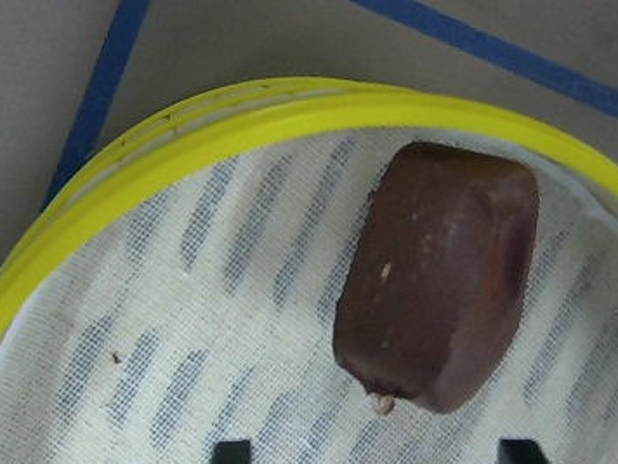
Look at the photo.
Out of the spot at pixel column 138, row 461 and the spot at pixel column 573, row 0, the one further from the camera is the spot at pixel column 573, row 0.
In the real scene, the spot at pixel column 47, row 139 and the spot at pixel column 118, row 14 are separated by 5.2 cm, point to point.
From the camera's viewpoint, the closer of the spot at pixel column 289, row 159 and the spot at pixel column 47, row 139 is the spot at pixel column 289, row 159.
Relative to the camera, the spot at pixel column 323, row 33 sits at a depth of 29.8 cm.
The spot at pixel column 131, row 299 lies at roughly 21.9 cm from the camera.
Straight-line distance, the spot at pixel column 131, row 299 to the spot at pixel column 138, row 461: 4.7 cm.
Seen from the camera, the spot at pixel column 118, row 14 lies at a depth of 28.6 cm.
